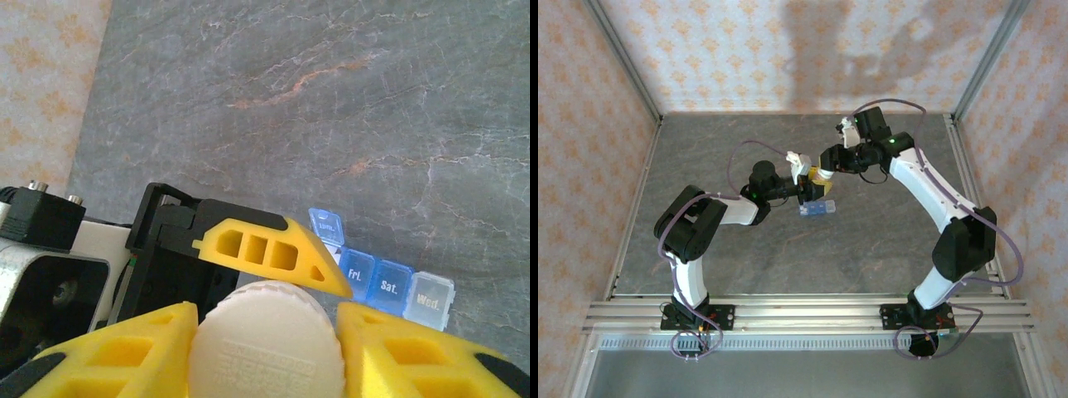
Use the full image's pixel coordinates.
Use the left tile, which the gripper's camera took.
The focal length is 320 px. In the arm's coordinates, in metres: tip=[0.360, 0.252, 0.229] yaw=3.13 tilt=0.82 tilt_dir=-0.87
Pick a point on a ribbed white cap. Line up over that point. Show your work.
Ribbed white cap: at (265, 354)
Going straight down, the gripper lands at: (269, 318)
Gap right in the image ≈ 0.006 m
Gap up in the image ≈ -0.005 m
Image right, in the arm's axes = (cos(yaw), sin(yaw)) = (cos(3.13), sin(3.13)) = (-1.000, 0.012)
Image up, in the arm's axes = (-sin(yaw), cos(yaw)) = (-0.012, -1.000)
Move = gap right · image right + gap up · image up = 0.006 · (-1.000, 0.012) + (-0.005) · (-0.012, -1.000) = (-0.006, 0.005) m
Goal = tip + move = (0.360, 0.252) + (-0.006, 0.005) = (0.354, 0.257) m
Distance to move = √((-0.006)² + 0.005²) = 0.008 m
Lined up before moving (within 0.02 m)? 0.008 < 0.02, so yes
